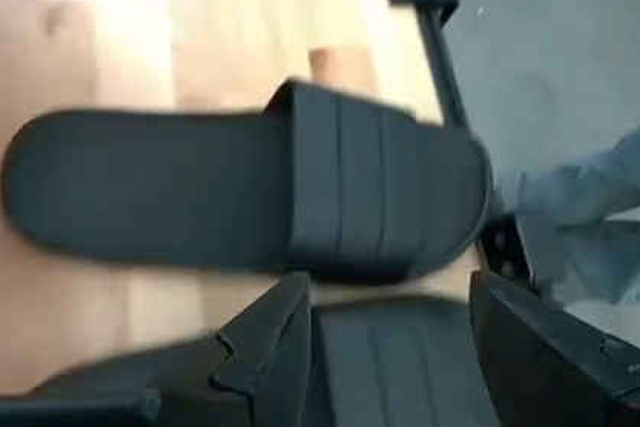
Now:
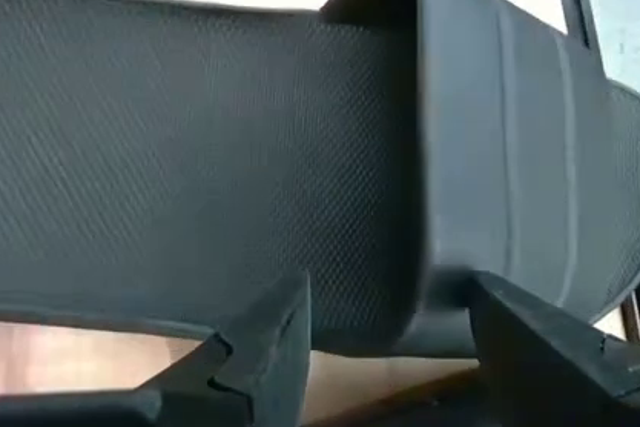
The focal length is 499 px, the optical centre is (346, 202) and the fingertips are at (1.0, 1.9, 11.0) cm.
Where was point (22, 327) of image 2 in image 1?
[128, 266]
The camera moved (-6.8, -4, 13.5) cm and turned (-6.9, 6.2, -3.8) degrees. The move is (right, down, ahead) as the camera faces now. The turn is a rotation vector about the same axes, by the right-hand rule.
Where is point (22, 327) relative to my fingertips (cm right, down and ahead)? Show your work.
Same point in image 1: (128, 266)
Lens distortion: small
Corrected for the turn = (128, 266) rotated by (6.9, -6.2, 3.8) degrees = (60, 190)
Shift in y = 190 - 327 = -137 px
Pixels from centre = 190 - 202 = -12 px
Depth = (focal length * move down - pixels from centre * move ahead) / shift = (499 * (-4) - (-12) * 13.5) / (-137) = (-1996 - (-162)) / (-137) = -1834 / (-137) = 13.4 cm
Right of the camera = (x - centre x) * depth / focal length = (22 - 346) * 13.4 / 499 = -8.7 cm
Down from the camera = (y - centre y) * depth / focal length = (327 - 202) * 13.4 / 499 = 3.4 cm
Offset = (right, down, depth) - fingertips = (-8.7, 3.4, 13.4) - (1.0, 1.9, 11.0) = (-9.7, 1.5, 2.4) cm
Would the fingertips close on that exact spot? no
